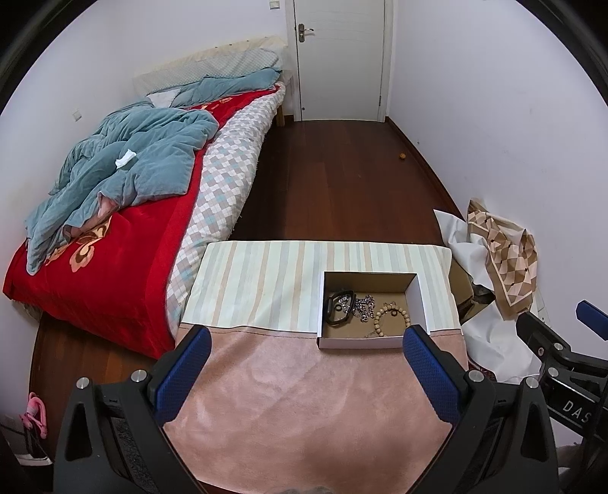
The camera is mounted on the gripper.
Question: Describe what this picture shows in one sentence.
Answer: A gripper with blue pads is held over a covered surface with an open box of jewelry-like items, in a bedroom with an unmade bed, a dark wood floor and a white door.

Question: Need depth of point x=356, y=64 from the camera. Report lengths in centimeters. Just the number.
Answer: 157.1

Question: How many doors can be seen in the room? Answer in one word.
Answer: One

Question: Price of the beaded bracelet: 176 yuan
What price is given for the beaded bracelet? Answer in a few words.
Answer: 176 yuan

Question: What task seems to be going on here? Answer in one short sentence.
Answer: The gripper seems to be about to handle the bracelet-like items in the box.

Question: Give the depth of the spot at x=304, y=399 relative to the camera. Report lengths in centimeters. Just the number.
Answer: 34.0

Question: I'd like the distance from the camera to the open white cardboard box at x=370, y=344. Report lengths in centimeters. Just the number.
Answer: 35.6

